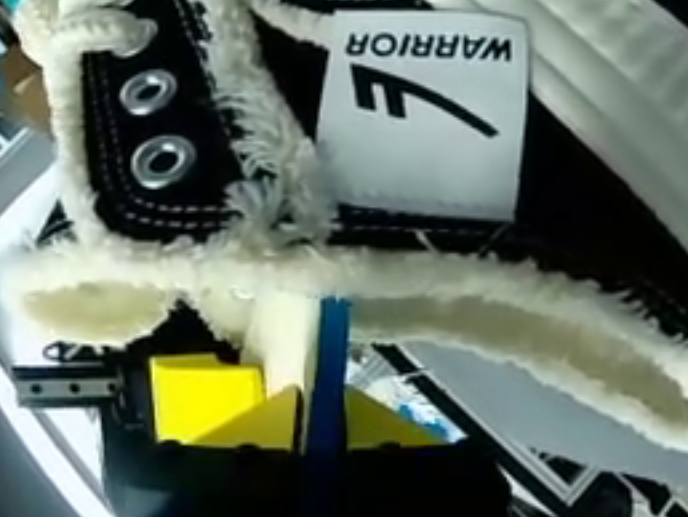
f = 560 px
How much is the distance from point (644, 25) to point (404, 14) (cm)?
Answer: About 4.4 centimeters apart.
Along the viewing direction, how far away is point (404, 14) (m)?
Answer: Depth: 0.090 meters.
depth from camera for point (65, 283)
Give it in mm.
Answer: 93 millimeters or so.
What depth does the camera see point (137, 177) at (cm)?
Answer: Looks like 8.9 centimeters.
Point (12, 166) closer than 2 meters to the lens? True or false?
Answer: False.
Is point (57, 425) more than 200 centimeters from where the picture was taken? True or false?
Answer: True.
